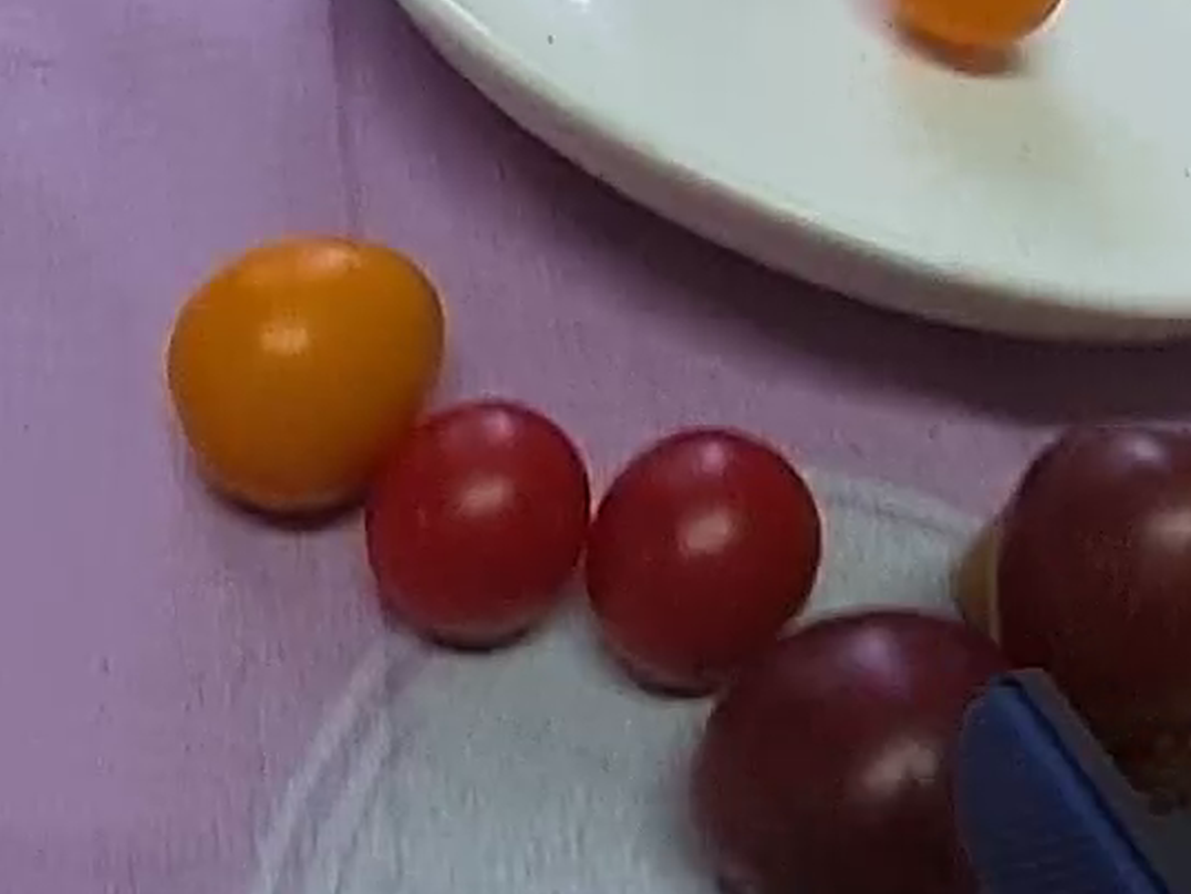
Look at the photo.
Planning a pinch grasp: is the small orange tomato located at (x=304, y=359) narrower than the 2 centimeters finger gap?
No.
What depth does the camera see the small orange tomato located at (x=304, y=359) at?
17.4 centimeters.
